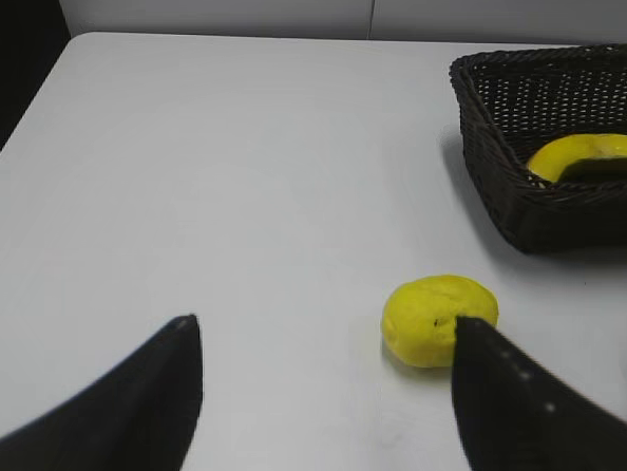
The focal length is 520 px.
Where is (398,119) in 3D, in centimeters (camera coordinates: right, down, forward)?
(9.6, -13.1, 58.3)

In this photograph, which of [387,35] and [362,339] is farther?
[387,35]

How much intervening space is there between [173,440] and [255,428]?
271mm

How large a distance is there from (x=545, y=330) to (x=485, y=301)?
8.3 centimetres

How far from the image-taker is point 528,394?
0.085 m

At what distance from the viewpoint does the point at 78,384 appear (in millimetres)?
379

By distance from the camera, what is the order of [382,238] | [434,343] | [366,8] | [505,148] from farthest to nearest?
[366,8]
[382,238]
[505,148]
[434,343]

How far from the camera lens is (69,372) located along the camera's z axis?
1.262 ft

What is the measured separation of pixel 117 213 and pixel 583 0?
2.149ft

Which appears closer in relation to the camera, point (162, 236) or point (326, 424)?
point (326, 424)

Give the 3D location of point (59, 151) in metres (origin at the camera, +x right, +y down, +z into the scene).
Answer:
(-0.266, -0.088, 0.546)

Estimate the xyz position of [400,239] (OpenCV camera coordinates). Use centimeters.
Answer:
(7.9, 0.3, 46.7)

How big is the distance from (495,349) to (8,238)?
479 millimetres

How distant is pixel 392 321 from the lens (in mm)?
366

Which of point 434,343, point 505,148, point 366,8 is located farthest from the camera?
point 366,8

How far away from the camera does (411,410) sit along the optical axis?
1.200ft

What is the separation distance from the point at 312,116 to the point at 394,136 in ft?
0.315

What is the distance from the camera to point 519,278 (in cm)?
43.9

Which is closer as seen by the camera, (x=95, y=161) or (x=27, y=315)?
(x=27, y=315)

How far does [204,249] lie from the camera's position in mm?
459

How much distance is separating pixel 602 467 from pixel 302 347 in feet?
1.112

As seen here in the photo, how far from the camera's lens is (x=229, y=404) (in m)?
0.369

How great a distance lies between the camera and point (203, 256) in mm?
455
